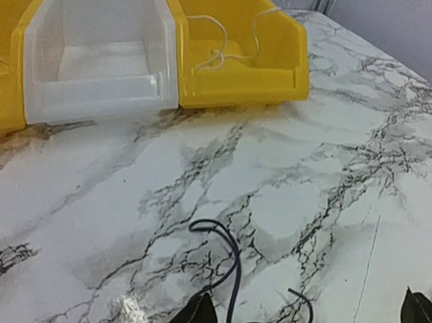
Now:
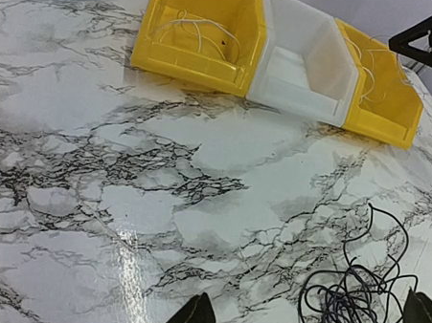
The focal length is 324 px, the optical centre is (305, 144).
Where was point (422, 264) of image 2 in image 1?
[378, 264]
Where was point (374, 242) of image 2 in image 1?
[271, 266]
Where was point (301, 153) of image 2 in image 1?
[124, 168]
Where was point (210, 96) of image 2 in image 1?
[1, 143]
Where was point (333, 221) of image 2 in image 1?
[184, 258]
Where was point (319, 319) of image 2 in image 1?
out of view
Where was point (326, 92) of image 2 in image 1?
[153, 69]
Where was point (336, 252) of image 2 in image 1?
hidden
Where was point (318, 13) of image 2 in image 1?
out of view
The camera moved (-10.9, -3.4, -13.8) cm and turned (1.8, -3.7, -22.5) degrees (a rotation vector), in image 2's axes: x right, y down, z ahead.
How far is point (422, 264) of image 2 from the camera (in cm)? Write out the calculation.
Match in image 1: (378, 264)
Lens distortion: too large to triangulate
Estimated depth ≈ 34.2 cm
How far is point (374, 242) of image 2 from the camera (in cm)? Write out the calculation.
Match in image 1: (271, 266)
Lens distortion: too large to triangulate
Estimated depth ≈ 32.3 cm
